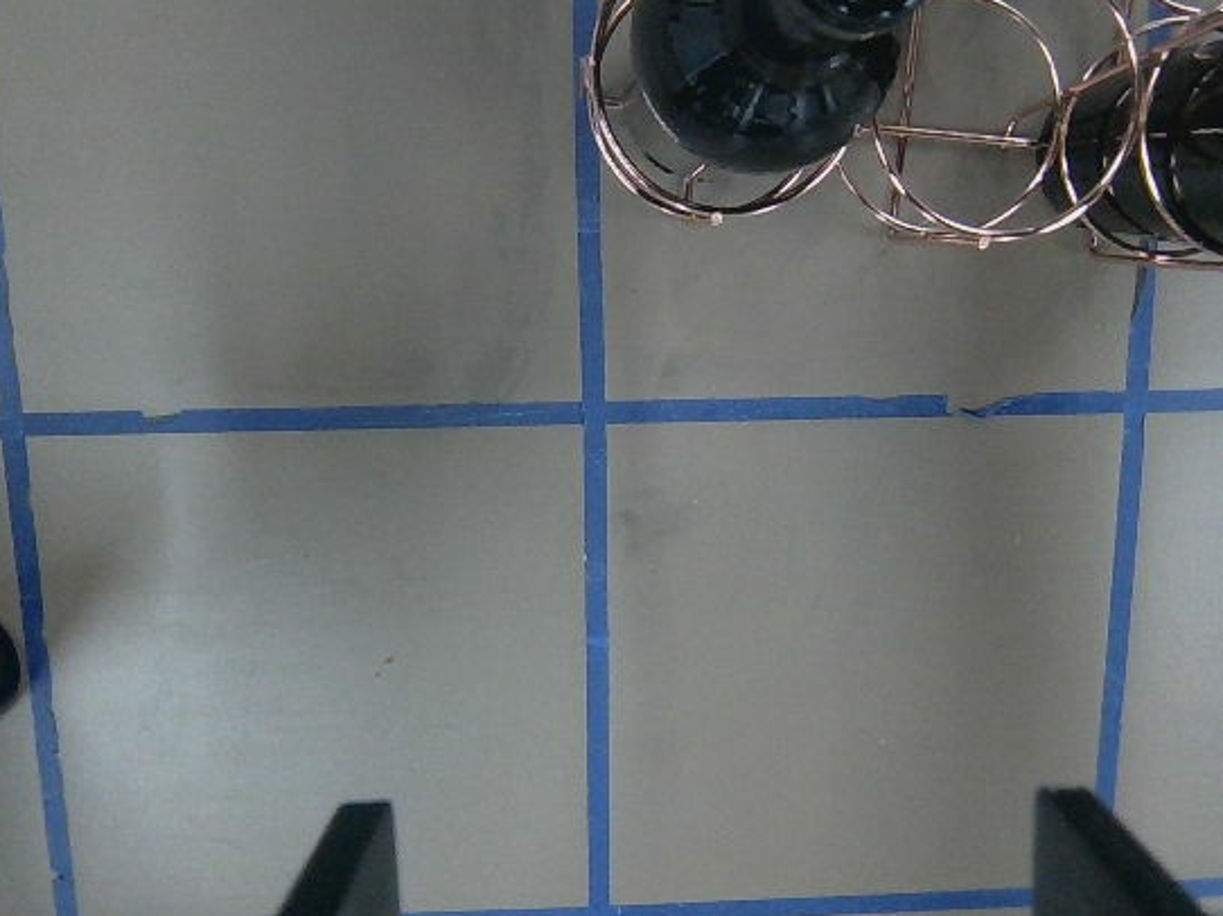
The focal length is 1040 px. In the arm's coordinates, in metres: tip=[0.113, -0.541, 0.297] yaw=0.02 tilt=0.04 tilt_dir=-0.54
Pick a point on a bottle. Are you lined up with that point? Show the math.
Bottle: at (784, 82)
Where the gripper would land: (635, 487)
Offset right in the picture ≈ 0.031 m
Offset up in the picture ≈ 0.131 m
Picture right, in the arm's axes = (cos(yaw), sin(yaw)) = (cos(0.02), sin(0.02)) = (1.000, 0.020)
Picture up, in the arm's axes = (-sin(yaw), cos(yaw)) = (-0.020, 1.000)
Move = offset right × picture right + offset up × picture up = 0.031 × (1.000, 0.020) + 0.131 × (-0.020, 1.000) = (0.028, 0.132) m
New position = tip + move = (0.113, -0.541) + (0.028, 0.132) = (0.141, -0.409) m
Length of the move = √(0.028² + 0.132²) = 0.135 m
Lined up (within 0.02 m)? 0.135 ≥ 0.02, so no
